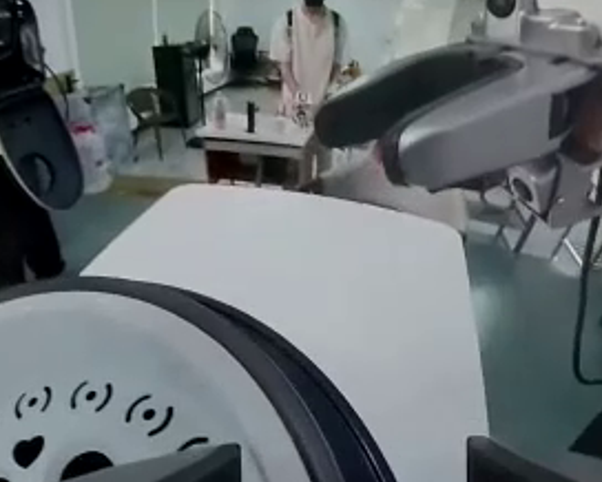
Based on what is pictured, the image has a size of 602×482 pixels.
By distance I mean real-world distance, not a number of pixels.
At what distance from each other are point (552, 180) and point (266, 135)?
1764 millimetres

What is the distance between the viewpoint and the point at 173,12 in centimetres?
424.4

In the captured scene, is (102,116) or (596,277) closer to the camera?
(596,277)

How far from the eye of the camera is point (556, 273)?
1.766m

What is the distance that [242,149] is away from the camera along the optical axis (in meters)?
1.856

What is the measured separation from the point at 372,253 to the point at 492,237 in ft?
6.386

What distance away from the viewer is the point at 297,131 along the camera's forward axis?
185.8 centimetres

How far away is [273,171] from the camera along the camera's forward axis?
2109 mm

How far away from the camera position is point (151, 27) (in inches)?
153.09

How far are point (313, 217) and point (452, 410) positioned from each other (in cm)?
41.9

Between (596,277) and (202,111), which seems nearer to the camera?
(596,277)

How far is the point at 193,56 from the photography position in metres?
3.740

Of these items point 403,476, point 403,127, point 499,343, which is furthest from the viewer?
point 499,343

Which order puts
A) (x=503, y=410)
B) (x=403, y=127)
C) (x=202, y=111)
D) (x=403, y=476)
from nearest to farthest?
(x=403, y=127) → (x=403, y=476) → (x=503, y=410) → (x=202, y=111)

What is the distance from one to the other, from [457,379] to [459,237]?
1.037 feet

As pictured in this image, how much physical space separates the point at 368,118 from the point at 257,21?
6.669 metres

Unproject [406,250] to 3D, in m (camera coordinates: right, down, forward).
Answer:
(0.177, 0.015, 0.547)

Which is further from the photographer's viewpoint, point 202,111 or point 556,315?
point 202,111

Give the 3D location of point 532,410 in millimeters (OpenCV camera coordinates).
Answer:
(930, 681, 1050)

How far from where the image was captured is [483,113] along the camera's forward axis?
0.104m

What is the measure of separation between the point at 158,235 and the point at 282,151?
4.336ft

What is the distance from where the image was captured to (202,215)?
25.08 inches

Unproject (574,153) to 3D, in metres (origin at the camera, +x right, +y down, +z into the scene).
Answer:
(0.139, -0.050, 0.138)
